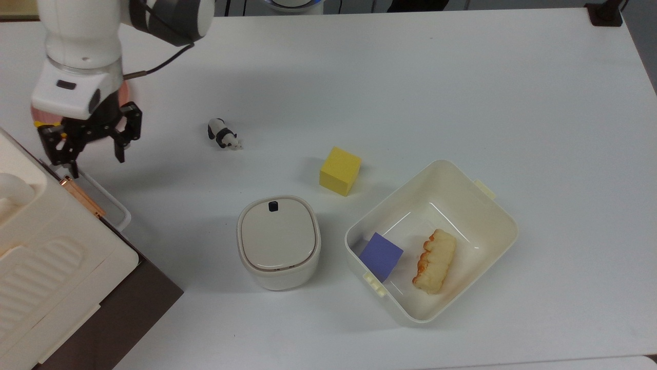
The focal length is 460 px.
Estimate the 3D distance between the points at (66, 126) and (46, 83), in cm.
10.3
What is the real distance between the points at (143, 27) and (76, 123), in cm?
16.2
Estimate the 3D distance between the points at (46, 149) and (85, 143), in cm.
5.3
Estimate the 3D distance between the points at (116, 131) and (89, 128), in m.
0.04
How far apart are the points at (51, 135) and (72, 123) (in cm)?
3.2
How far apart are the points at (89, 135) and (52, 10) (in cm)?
20.5
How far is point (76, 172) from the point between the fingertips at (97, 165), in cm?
4.0
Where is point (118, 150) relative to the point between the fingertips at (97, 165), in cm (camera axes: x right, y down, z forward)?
3.2, -2.3, 0.4
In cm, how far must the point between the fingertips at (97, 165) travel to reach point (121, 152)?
4.3
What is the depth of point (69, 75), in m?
0.56
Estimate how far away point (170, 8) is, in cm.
56.5
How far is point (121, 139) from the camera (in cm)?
71.7
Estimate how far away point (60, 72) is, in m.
0.55
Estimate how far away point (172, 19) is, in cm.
57.0
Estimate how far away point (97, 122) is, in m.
0.63
